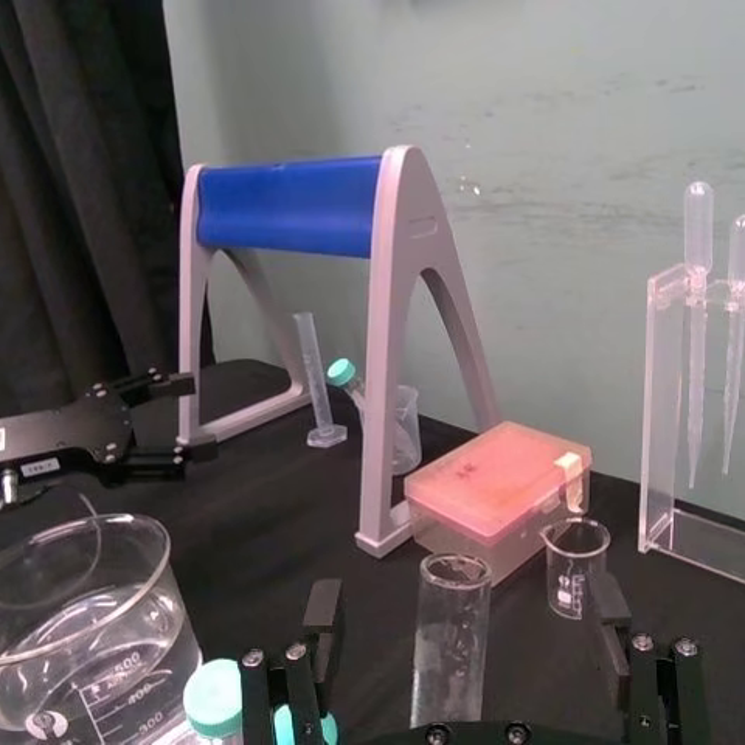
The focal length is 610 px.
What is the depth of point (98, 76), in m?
0.84
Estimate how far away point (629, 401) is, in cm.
77.2
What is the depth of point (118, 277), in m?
0.91
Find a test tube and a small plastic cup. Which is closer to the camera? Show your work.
Test tube: pixel (455, 582), depth: about 14.8 cm
Small plastic cup: pixel (575, 542), depth: about 38.0 cm
Comparison: 14.8 < 38.0
Closer to the camera: test tube
